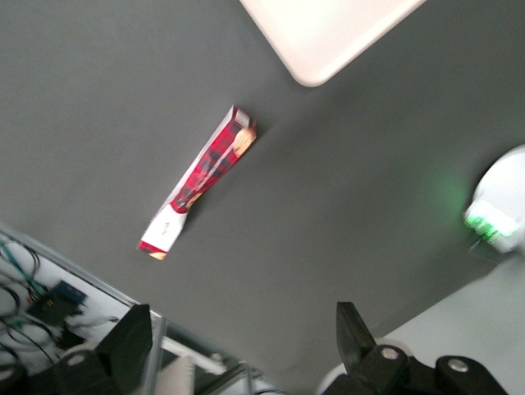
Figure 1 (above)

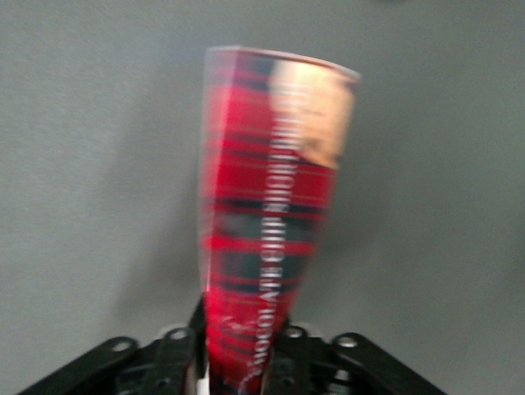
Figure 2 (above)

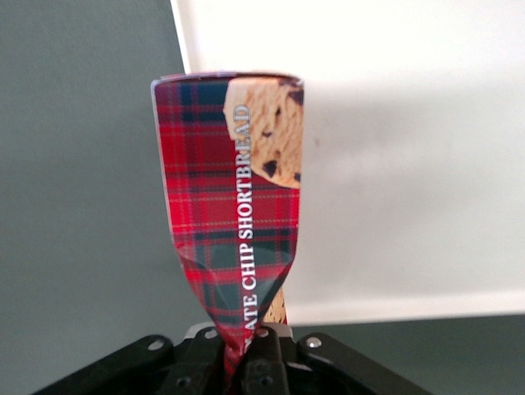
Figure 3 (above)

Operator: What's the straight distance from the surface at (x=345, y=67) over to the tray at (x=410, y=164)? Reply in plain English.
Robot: The estimated distance from the tray at (x=410, y=164) to the surface at (x=345, y=67) is 76 mm.
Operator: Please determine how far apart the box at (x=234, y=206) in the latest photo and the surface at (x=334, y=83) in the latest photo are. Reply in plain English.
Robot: The distance of the box at (x=234, y=206) in the latest photo from the surface at (x=334, y=83) in the latest photo is about 131 mm.
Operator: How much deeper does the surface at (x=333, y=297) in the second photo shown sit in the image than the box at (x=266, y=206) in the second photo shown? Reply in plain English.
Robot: How much farther the surface at (x=333, y=297) in the second photo shown is than the box at (x=266, y=206) in the second photo shown from the camera: 99 mm.
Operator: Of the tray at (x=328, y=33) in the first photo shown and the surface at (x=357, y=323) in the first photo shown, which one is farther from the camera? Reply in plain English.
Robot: Between the surface at (x=357, y=323) in the first photo shown and the tray at (x=328, y=33) in the first photo shown, the one lying at greater depth is the tray at (x=328, y=33) in the first photo shown.
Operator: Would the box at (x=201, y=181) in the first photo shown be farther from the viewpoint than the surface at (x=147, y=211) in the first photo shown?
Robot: No.
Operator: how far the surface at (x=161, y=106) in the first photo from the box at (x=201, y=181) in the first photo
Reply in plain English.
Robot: The straight-line distance between the surface at (x=161, y=106) in the first photo and the box at (x=201, y=181) in the first photo is 127 mm.
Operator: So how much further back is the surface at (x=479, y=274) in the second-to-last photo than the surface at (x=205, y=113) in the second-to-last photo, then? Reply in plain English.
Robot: Along the viewing axis, the surface at (x=479, y=274) in the second-to-last photo lies beyond the surface at (x=205, y=113) in the second-to-last photo by 80 mm.
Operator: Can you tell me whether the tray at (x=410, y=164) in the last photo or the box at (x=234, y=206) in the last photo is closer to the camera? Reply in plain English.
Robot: Of the tray at (x=410, y=164) in the last photo and the box at (x=234, y=206) in the last photo, the camera is closer to the box.
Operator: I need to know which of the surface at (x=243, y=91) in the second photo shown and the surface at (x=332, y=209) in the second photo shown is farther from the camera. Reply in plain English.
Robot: Of the surface at (x=243, y=91) in the second photo shown and the surface at (x=332, y=209) in the second photo shown, the one sitting further away is the surface at (x=332, y=209) in the second photo shown.
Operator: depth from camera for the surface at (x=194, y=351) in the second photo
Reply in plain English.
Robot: The photo places the surface at (x=194, y=351) in the second photo at a depth of 109 mm.
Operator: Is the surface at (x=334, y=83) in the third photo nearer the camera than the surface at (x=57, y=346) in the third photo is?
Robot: Yes.
